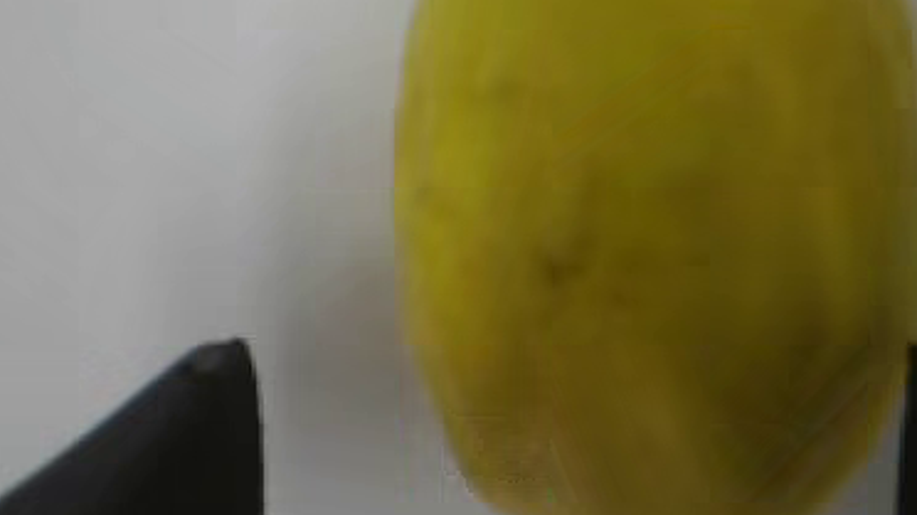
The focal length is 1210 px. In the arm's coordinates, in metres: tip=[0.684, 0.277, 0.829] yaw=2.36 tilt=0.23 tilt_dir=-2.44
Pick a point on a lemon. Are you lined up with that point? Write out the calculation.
Lemon: at (656, 220)
Spot straight below the gripper: (581, 440)
Gap right in the image: about 0.005 m
Gap up in the image: about 0.026 m
Image right, in the arm's axes = (cos(yaw), sin(yaw)) = (cos(2.36), sin(2.36)) = (-0.710, 0.704)
Image up, in the arm's axes = (-sin(yaw), cos(yaw)) = (-0.704, -0.710)
Move = gap right * image right + gap up * image up = 0.005 * (-0.710, 0.704) + 0.026 * (-0.704, -0.710) = (-0.022, -0.015) m
Goal = tip + move = (0.684, 0.277) + (-0.022, -0.015) = (0.662, 0.262) m
Length of the move = sqrt((-0.022)^2 + (-0.015)^2) = 0.027 m
Lined up (within 0.02 m)? 0.027 >= 0.02, so no
